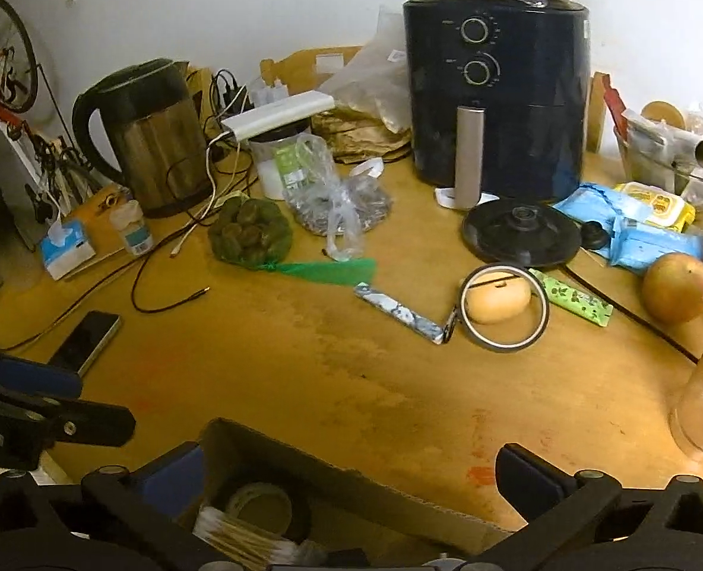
Distance (the air fryer seen at column 497, row 103, the foil-wrapped stick seen at column 399, row 314) (centimeters)	29.5
distant one of the roll seen at column 262, row 504, the spot at column 406, row 248	spot at column 406, row 248
the air fryer seen at column 497, row 103 depth from viewpoint (centimeters)	50.3
